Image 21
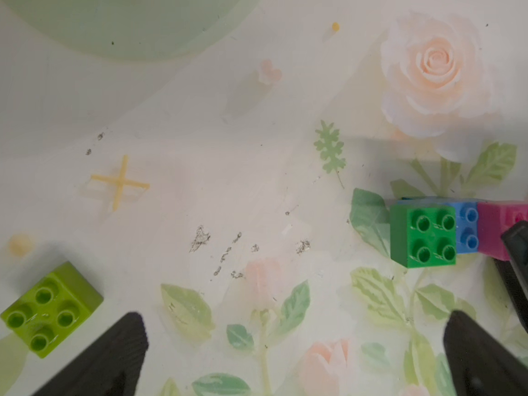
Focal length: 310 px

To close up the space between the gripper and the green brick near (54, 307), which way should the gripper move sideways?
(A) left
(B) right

A

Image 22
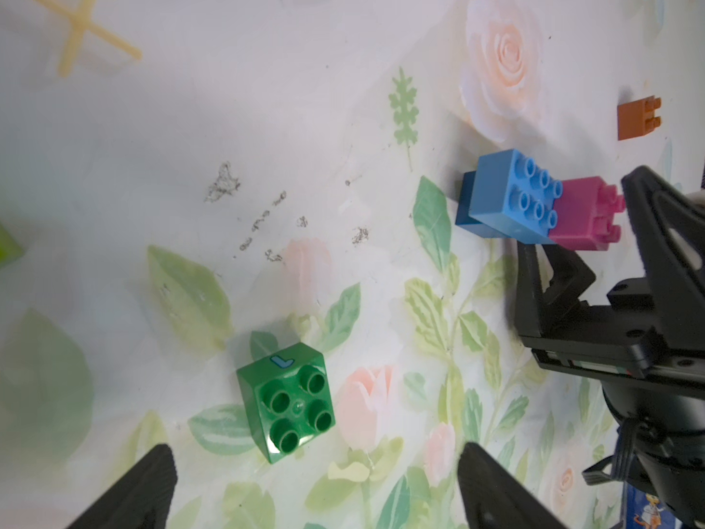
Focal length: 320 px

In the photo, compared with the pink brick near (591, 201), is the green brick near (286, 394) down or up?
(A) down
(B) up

A

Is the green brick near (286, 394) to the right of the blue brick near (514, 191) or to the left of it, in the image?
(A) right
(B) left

B

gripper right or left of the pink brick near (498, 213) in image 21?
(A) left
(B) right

A

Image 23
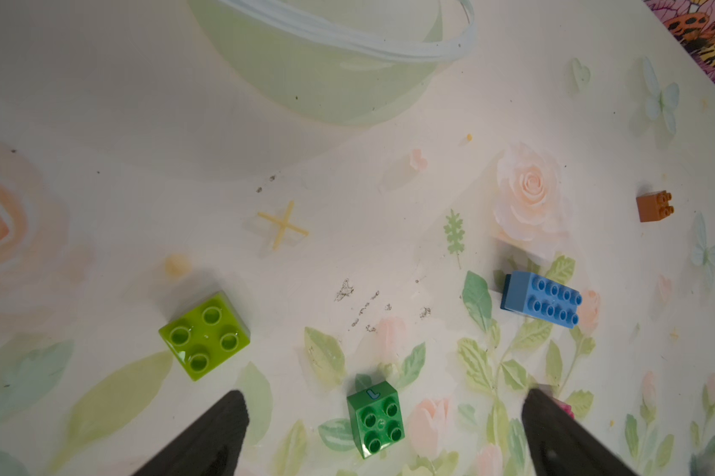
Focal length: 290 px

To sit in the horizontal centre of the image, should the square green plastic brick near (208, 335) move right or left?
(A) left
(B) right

B

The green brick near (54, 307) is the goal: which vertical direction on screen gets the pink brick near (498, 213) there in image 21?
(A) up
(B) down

B

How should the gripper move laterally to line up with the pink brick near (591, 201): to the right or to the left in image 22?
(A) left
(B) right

B

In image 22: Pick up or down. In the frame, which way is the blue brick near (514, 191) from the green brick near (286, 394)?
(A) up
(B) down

A

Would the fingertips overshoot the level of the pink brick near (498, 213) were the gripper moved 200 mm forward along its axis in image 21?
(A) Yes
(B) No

A

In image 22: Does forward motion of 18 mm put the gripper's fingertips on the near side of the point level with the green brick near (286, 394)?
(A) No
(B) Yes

B

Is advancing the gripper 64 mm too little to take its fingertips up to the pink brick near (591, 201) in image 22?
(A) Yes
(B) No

A

